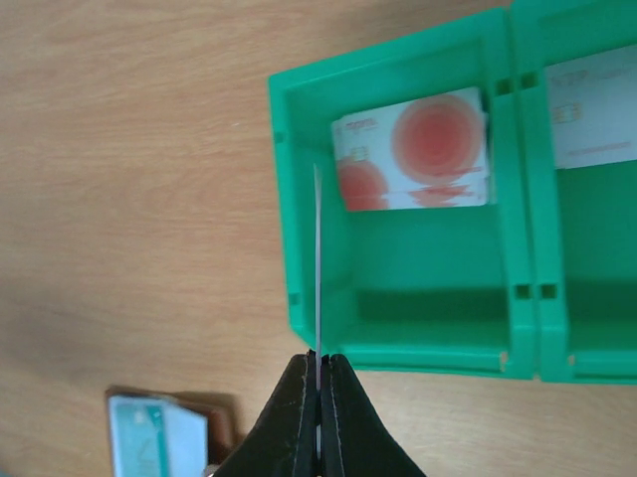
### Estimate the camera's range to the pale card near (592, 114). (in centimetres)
19.9 centimetres

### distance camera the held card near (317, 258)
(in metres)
0.223 metres

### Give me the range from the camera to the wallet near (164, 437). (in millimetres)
352 millimetres

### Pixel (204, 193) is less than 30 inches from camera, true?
yes

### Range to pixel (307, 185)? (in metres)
0.225 metres

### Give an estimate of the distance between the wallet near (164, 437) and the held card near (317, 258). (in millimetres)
254 millimetres

